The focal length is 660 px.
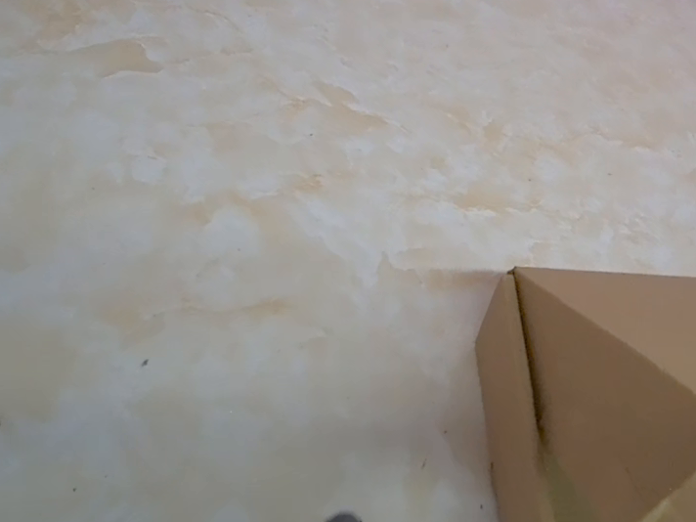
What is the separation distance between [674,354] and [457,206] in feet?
0.65

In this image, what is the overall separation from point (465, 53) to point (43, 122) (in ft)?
0.82

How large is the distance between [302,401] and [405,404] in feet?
0.14

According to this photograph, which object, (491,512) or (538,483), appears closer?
(538,483)

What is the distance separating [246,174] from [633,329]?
0.22m

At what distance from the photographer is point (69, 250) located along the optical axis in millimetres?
321

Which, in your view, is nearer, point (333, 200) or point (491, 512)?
point (491, 512)

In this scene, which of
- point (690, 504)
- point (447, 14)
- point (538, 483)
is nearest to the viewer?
point (690, 504)

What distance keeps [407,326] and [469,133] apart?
0.465 feet

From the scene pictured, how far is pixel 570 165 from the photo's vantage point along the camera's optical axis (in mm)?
399

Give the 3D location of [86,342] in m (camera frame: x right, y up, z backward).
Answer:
(-0.094, -0.027, -0.297)

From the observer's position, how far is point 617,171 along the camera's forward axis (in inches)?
15.88

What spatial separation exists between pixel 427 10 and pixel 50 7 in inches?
8.99

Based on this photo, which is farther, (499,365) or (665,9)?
(665,9)

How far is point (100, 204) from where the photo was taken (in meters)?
0.34

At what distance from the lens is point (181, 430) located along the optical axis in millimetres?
281

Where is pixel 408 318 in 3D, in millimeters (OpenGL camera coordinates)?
(30, -25, -320)

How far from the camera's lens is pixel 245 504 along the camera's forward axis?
0.27m

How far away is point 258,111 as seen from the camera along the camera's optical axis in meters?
0.39

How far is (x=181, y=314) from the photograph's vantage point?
30.8 cm

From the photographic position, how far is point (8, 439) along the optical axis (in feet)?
0.90

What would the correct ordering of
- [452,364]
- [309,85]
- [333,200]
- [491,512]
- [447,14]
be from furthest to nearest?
1. [447,14]
2. [309,85]
3. [333,200]
4. [452,364]
5. [491,512]

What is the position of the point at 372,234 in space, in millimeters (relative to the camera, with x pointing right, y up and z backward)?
(15, 13, -346)
